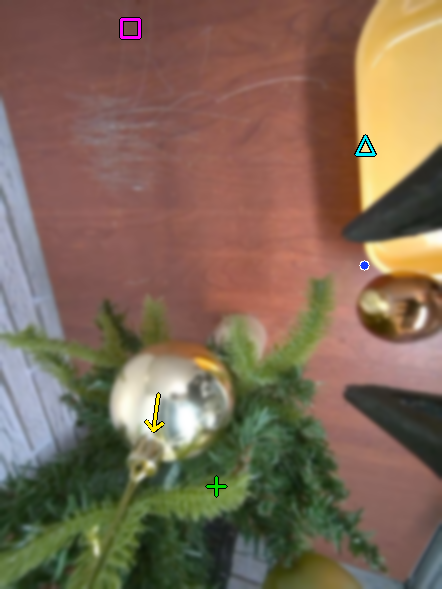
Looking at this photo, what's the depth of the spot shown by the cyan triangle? 0.243 metres.
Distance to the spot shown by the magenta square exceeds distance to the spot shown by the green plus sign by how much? 0.226 metres.
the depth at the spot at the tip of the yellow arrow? 0.099 metres.
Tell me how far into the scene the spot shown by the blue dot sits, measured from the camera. 0.327 metres.
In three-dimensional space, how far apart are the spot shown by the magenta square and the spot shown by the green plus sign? 0.460 metres.
